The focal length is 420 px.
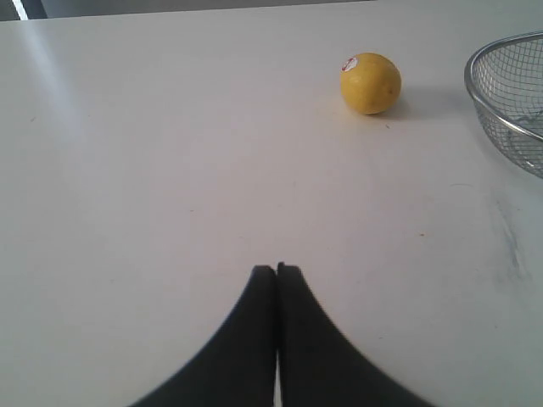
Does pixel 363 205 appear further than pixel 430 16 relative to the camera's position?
No

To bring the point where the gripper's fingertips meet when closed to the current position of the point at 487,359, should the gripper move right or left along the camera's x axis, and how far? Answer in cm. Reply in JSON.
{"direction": "right", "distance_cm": 11.5}

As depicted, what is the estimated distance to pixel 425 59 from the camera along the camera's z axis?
0.499m

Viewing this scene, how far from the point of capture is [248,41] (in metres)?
0.555

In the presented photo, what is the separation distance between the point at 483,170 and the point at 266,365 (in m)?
0.332

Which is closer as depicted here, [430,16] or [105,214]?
[105,214]

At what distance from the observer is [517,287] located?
0.261 m

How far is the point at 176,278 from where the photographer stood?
0.270m

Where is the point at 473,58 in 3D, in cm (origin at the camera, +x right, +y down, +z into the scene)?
(17.0, -10.6, 35.2)

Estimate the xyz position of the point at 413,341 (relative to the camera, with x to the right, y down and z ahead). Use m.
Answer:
(0.080, 0.087, 0.235)

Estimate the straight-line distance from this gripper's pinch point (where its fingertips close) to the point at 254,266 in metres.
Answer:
0.159

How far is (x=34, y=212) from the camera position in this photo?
320mm

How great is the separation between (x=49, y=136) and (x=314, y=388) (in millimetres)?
406

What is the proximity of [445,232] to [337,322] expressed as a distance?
11.0 cm

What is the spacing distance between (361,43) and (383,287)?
37.2 centimetres

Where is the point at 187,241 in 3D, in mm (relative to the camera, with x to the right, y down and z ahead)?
(-59, 40, 295)

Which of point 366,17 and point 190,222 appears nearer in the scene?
point 190,222

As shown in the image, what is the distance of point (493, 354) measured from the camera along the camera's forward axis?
228 mm

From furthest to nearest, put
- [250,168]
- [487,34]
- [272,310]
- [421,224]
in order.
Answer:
[487,34] > [250,168] > [421,224] > [272,310]

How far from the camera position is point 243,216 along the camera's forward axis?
31.3 cm

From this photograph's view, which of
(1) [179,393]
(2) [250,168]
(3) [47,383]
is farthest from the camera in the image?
(2) [250,168]

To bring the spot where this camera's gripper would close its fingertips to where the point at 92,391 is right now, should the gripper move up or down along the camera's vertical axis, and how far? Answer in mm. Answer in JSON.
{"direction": "down", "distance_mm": 74}

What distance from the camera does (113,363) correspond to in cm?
22.8

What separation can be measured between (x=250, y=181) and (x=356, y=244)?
104 millimetres

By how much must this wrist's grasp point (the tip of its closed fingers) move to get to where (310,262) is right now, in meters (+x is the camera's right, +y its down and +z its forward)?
(0.026, 0.020, 0.159)

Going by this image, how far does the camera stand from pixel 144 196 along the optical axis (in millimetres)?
332

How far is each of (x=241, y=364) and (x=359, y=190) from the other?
0.275 m
